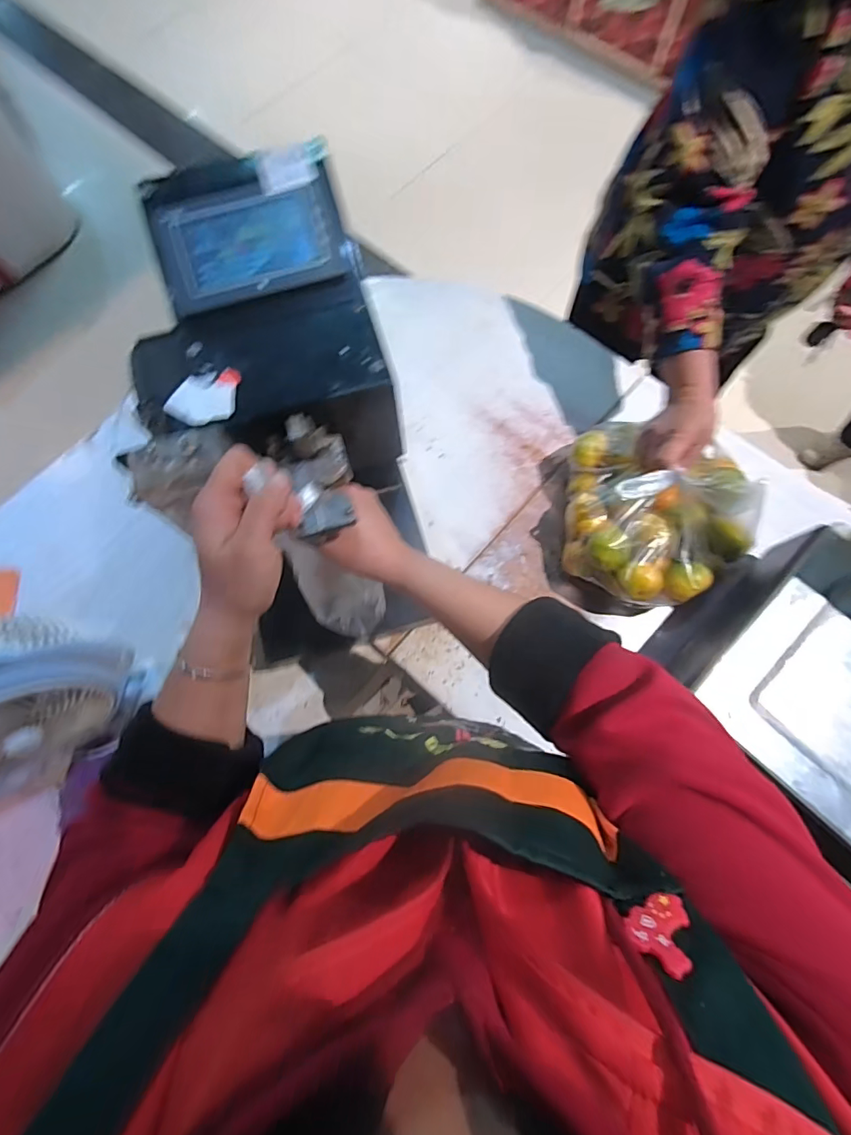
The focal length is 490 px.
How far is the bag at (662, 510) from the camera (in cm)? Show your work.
Edges: (564, 510), (761, 510)
Actual size: about 26.2 cm
Apparent size = 761 - 564 = 197 px
Depth = focal length * actual size / apparent size = 490 * 26.2 / 197 = 65.2 cm
